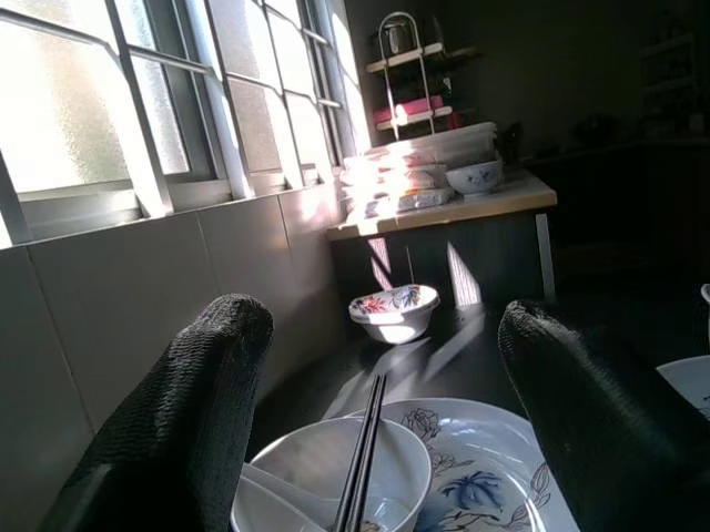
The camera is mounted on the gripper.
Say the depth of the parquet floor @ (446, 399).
I can't spot any parquet floor.

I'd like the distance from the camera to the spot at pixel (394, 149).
The camera is separated from the spot at pixel (394, 149) by 98.6 centimeters.

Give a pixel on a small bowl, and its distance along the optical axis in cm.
(334, 482), 32.9 centimeters

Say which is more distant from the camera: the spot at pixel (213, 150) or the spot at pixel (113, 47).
Of the spot at pixel (213, 150) and the spot at pixel (113, 47), the one with the larger depth is the spot at pixel (213, 150).

